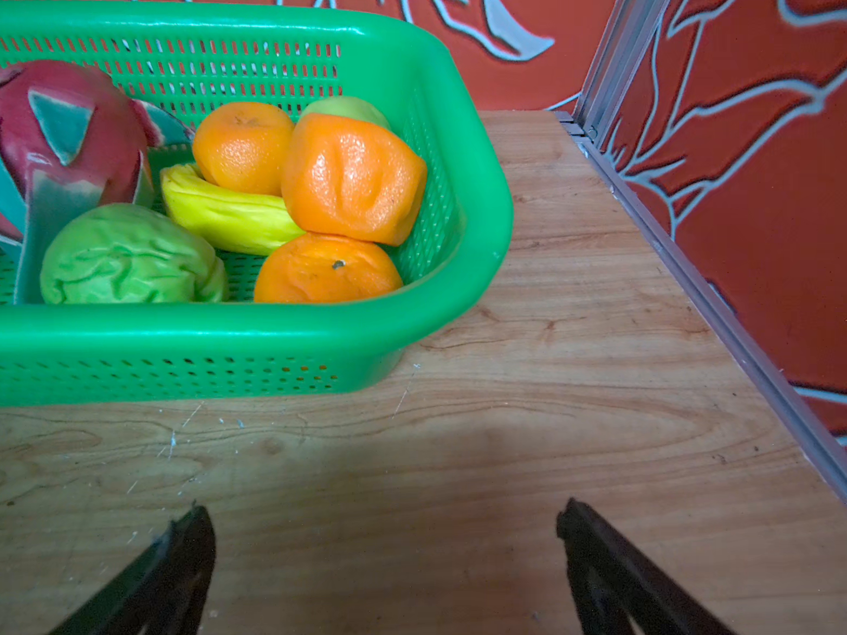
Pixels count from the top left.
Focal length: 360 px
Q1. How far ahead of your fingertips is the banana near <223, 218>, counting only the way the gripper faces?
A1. 16.0 centimetres.

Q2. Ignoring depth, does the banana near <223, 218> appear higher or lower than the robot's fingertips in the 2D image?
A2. Higher.

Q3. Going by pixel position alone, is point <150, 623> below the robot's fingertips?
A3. Yes.

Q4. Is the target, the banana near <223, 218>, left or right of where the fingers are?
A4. Left.

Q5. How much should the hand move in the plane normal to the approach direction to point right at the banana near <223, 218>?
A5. Left: 10.4 centimetres, then up: 4.0 centimetres.

